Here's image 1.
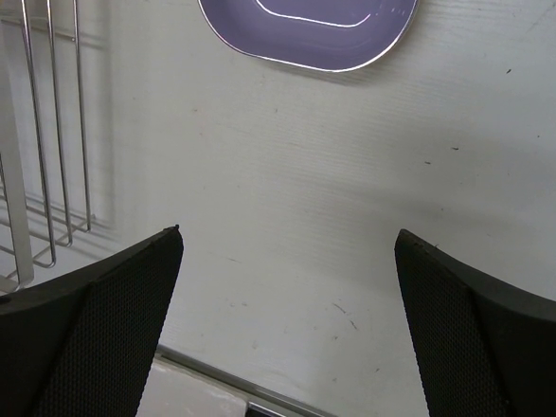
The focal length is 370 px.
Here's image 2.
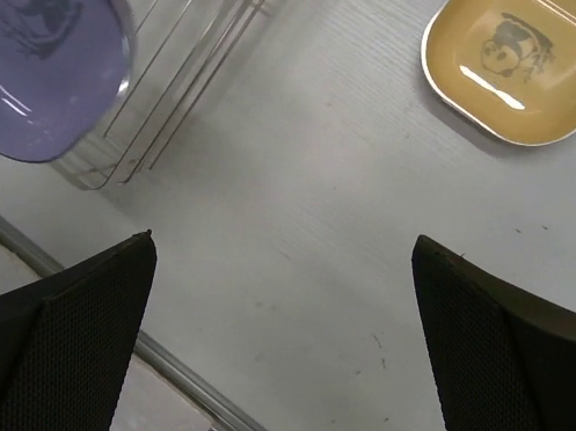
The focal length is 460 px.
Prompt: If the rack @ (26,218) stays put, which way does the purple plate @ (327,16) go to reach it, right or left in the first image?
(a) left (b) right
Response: a

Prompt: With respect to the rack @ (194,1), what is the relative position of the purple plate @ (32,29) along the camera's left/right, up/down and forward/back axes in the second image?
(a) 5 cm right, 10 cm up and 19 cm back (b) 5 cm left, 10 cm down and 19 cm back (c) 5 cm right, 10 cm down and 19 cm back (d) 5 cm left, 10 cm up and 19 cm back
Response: b

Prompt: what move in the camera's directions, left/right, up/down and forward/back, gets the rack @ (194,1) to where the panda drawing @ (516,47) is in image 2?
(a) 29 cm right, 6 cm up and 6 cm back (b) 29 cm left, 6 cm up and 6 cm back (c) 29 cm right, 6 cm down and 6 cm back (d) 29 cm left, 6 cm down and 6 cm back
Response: c

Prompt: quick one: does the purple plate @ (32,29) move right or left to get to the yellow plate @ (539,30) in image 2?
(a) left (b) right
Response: b

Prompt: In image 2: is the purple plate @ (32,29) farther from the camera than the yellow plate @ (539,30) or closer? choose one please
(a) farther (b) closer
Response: b

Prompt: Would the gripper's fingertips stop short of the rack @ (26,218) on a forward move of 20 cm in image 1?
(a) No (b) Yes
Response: a

